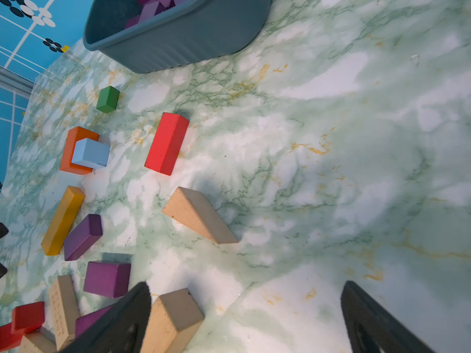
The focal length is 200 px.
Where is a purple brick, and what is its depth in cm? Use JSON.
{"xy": [82, 237], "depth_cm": 24.7}
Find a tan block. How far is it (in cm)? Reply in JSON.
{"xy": [62, 292], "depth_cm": 24.3}
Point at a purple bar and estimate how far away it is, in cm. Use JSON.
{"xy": [80, 323], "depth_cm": 19.7}
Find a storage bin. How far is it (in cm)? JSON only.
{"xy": [203, 29], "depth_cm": 17.7}
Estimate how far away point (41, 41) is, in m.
0.495
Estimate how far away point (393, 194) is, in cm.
12.1
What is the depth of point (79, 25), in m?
0.455
